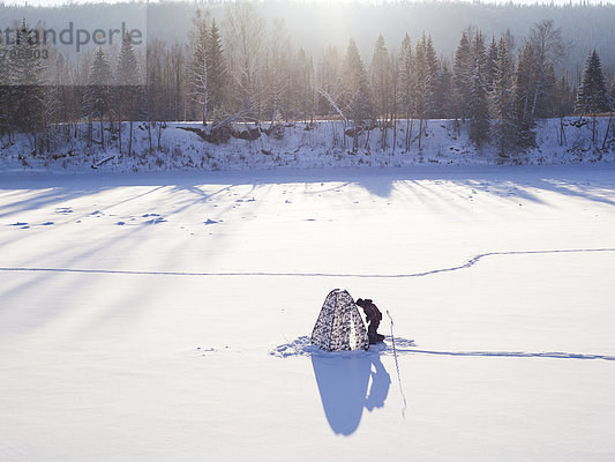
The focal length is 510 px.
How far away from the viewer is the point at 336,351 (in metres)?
4.55

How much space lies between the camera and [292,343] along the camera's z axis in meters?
4.75

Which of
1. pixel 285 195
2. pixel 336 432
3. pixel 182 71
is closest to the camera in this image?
pixel 336 432

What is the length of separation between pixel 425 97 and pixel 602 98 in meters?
17.3

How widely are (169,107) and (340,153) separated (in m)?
20.4

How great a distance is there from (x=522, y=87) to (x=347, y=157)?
16.9 meters

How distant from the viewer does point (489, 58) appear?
44915 millimetres

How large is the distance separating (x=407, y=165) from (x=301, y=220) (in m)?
21.4

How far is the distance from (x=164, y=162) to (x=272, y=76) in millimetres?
11757

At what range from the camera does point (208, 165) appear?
105 ft

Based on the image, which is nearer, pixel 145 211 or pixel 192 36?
pixel 145 211

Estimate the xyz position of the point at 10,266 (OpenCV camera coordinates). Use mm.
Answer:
(-4760, 565, 8354)

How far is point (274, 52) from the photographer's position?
4226cm

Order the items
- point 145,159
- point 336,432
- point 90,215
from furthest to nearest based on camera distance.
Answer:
point 145,159 → point 90,215 → point 336,432

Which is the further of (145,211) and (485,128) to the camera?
(485,128)

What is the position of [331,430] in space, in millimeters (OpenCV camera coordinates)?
(157, 1287, 3318)

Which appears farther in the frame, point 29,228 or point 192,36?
point 192,36

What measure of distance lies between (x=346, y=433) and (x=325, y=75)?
6035 cm

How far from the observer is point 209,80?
39075mm

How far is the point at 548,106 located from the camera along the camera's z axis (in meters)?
51.1

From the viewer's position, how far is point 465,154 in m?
37.5

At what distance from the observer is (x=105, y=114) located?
38.6 meters

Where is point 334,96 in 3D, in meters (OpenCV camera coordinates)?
(2.34, -11.82, 45.12)
